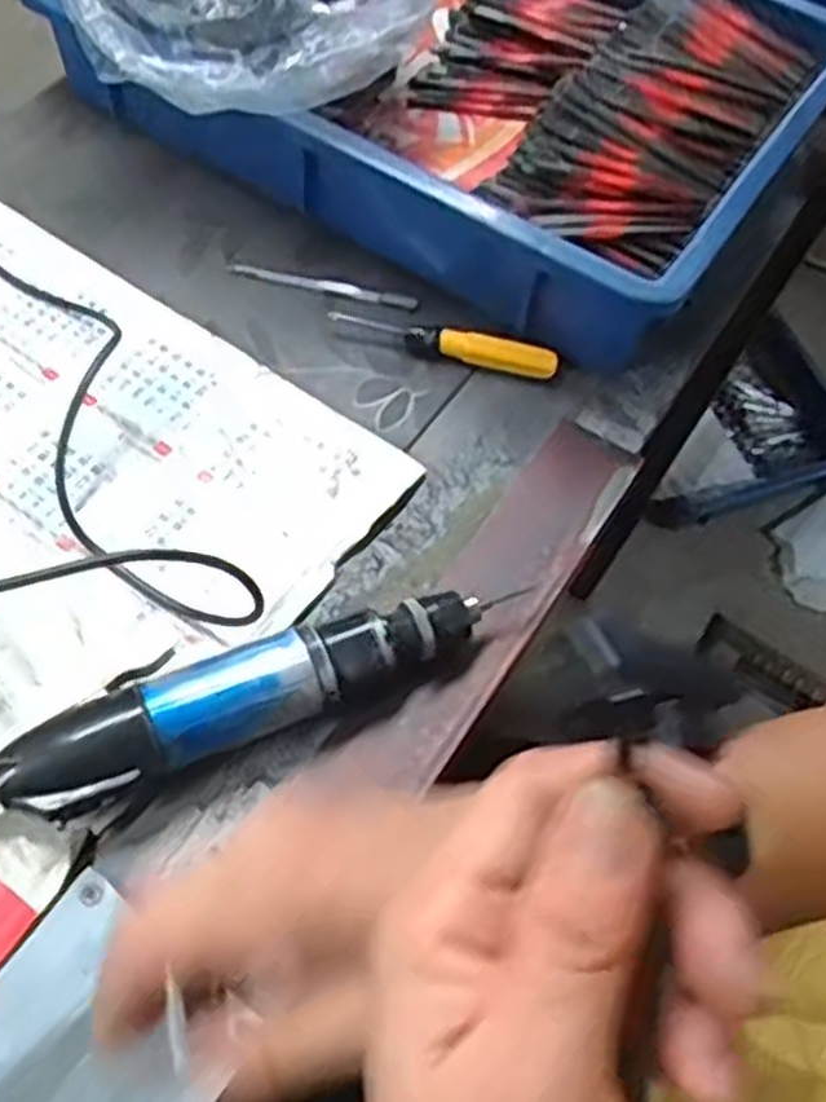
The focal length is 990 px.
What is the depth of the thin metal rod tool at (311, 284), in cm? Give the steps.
Edges: (225, 267), (419, 306)
True size across the view ~ 11.4 cm
Size in pixels = sqrt((419 - 225)**2 + (306 - 267)**2) = 198 px
Distance = focal length * true size / size in pixels = 990 * 11.4 / 198 = 57.0 cm
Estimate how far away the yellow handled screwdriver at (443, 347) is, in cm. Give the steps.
Edges: (329, 317), (560, 368)
True size across the view ~ 12.9 cm
Size in pixels = sqrt((560 - 329)**2 + (368 - 317)**2) = 237 px
Distance = focal length * true size / size in pixels = 990 * 12.9 / 237 = 53.9 cm
